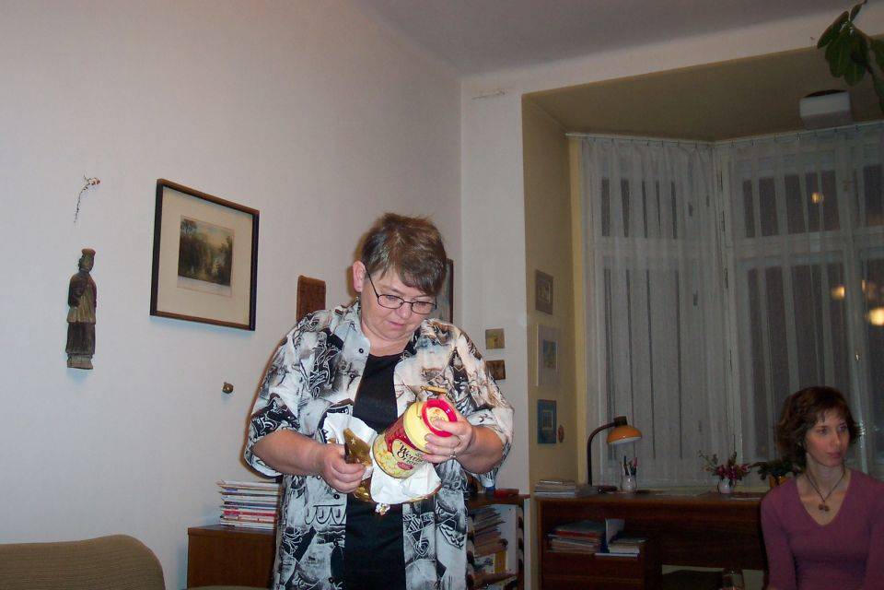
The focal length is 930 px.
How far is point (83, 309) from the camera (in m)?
2.655
